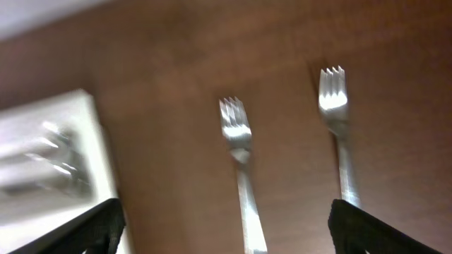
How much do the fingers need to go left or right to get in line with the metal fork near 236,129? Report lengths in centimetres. Right: 1.3 centimeters.
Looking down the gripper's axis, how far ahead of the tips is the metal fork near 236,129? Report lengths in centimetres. 16.7 centimeters.
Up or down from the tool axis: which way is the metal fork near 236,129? Down.
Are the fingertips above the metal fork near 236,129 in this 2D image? No.
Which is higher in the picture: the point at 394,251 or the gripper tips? The gripper tips.
